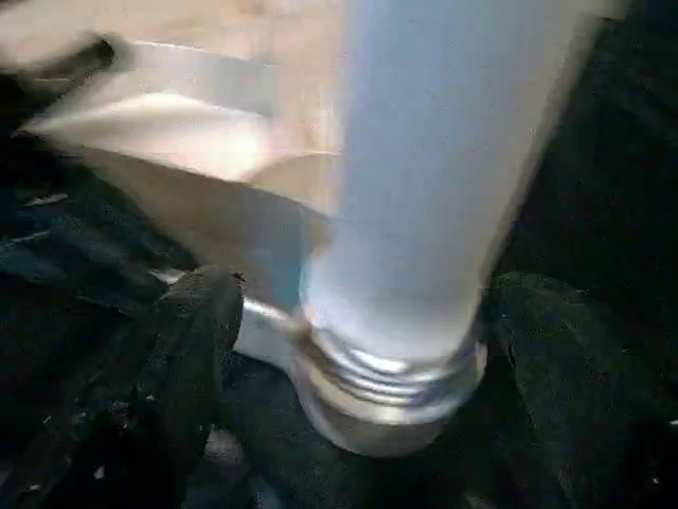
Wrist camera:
Prompt: Tell me the distance from the viewpoint to point column 420, row 350.
a) 21 centimetres
b) 5 centimetres
c) 10 centimetres
Response: c

Prompt: Find the depth of point column 418, row 372.
a) 16 centimetres
b) 25 centimetres
c) 38 centimetres
d) 10 centimetres
Response: d

Prompt: Find the distance between point column 412, row 351 and the camera.
a) 7 centimetres
b) 10 centimetres
Response: b

